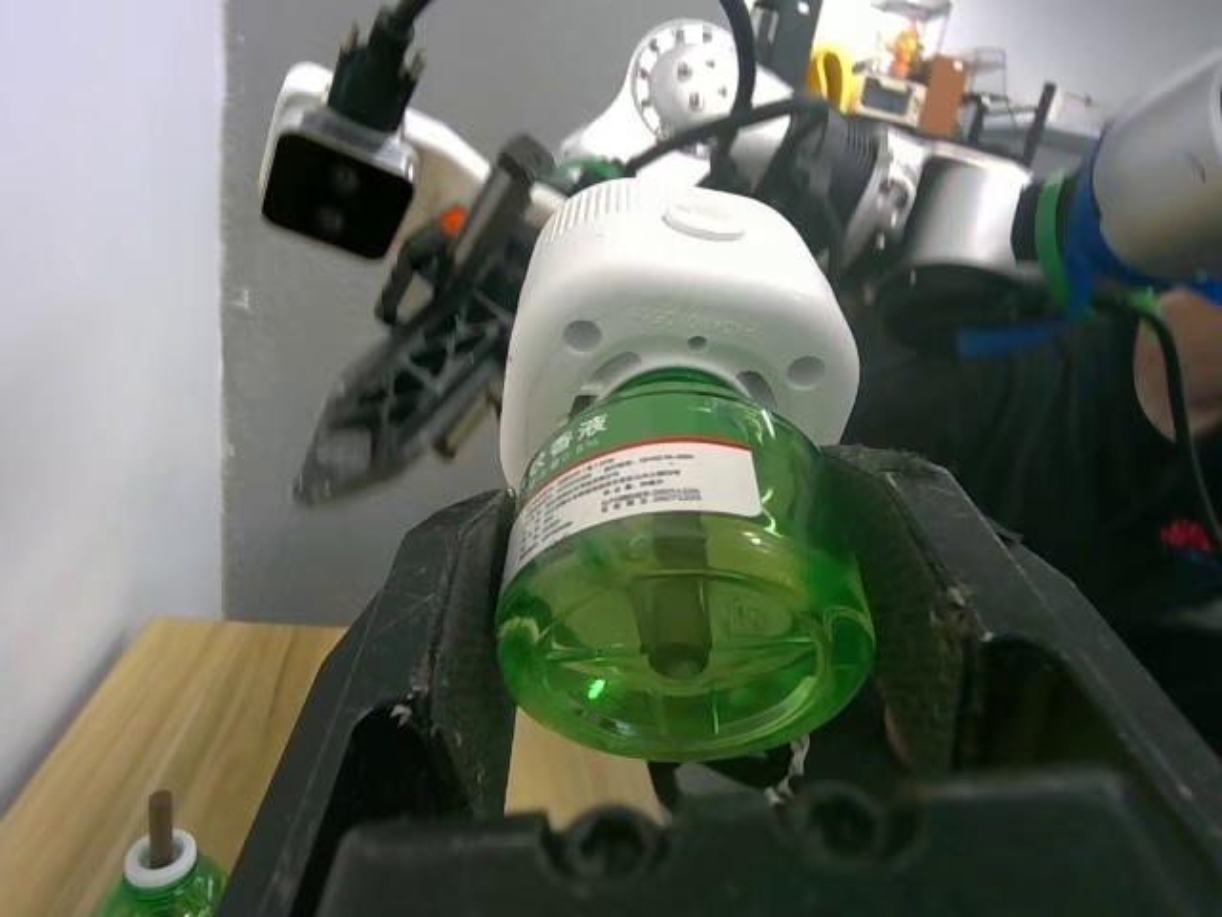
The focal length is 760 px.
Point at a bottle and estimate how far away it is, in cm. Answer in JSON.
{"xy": [674, 583], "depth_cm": 8.1}
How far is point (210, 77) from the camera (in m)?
0.55
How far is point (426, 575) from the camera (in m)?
0.08
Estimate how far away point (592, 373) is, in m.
0.12
